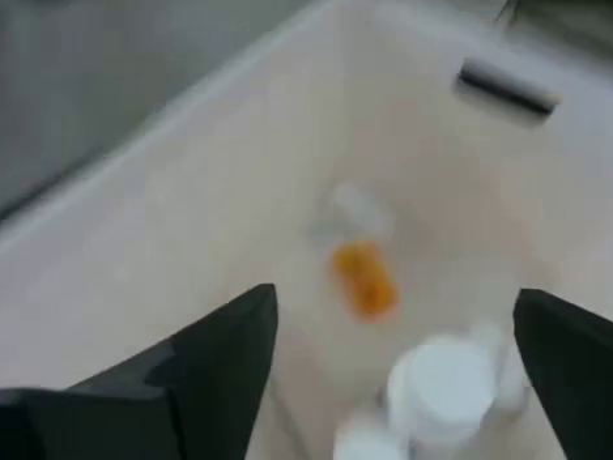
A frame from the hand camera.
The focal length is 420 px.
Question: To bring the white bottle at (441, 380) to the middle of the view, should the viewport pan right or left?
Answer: right

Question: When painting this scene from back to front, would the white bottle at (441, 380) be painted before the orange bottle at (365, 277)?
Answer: no

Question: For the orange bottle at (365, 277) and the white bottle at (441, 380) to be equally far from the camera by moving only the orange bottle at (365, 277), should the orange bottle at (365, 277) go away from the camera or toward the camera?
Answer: toward the camera

